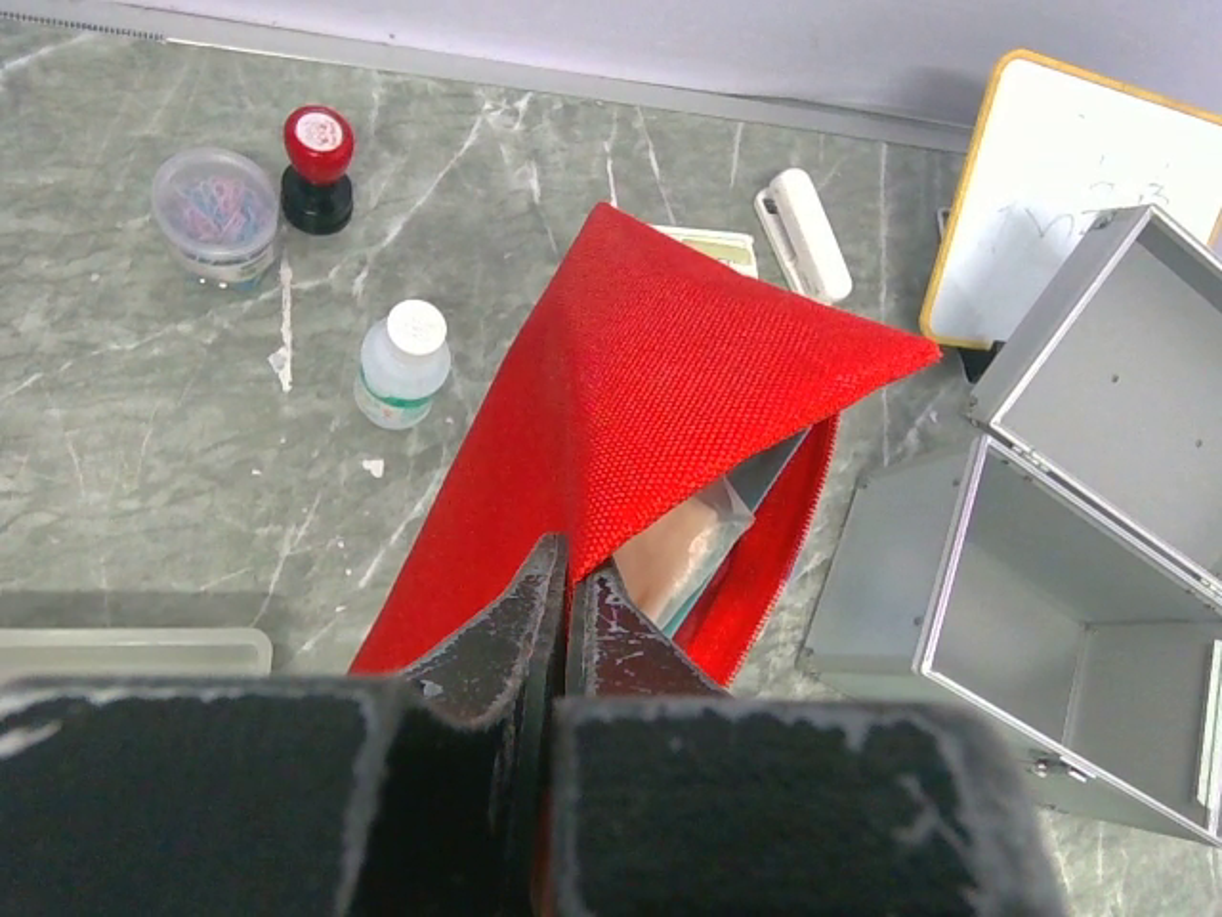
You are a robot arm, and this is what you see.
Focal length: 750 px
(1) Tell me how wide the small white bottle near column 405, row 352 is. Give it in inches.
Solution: 1.7 inches
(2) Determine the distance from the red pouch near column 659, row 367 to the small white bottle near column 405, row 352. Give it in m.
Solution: 0.235 meters
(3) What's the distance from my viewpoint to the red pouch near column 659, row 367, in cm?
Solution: 15.1 centimeters
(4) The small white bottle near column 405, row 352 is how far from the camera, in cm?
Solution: 35.7 centimeters
